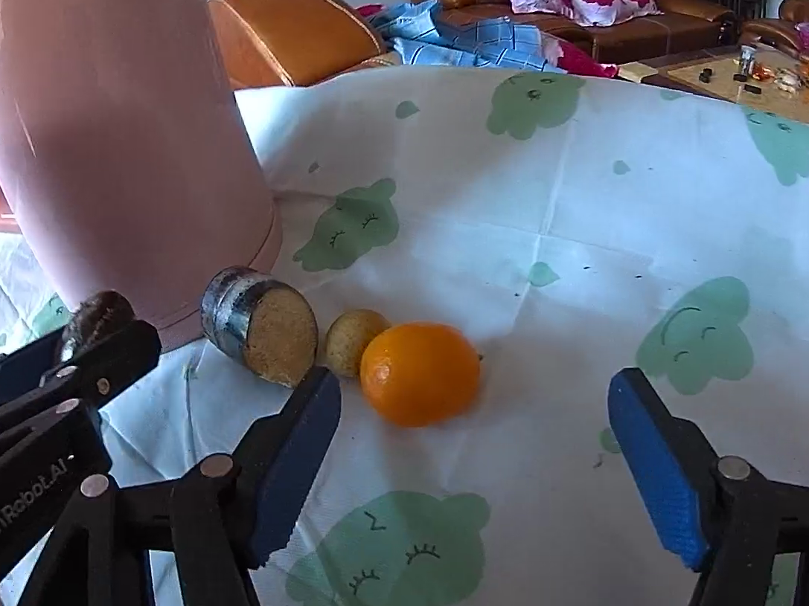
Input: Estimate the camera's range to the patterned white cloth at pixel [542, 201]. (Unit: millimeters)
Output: Looks like 212 millimeters.
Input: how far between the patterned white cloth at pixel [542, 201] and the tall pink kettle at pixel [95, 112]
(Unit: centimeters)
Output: Close to 19.7 centimeters.
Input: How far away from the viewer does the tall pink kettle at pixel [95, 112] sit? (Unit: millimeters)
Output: Close to 120 millimeters.
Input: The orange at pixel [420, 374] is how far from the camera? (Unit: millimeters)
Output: 140 millimeters.
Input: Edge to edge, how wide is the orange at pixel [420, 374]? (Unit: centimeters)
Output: Looks like 4.0 centimeters.
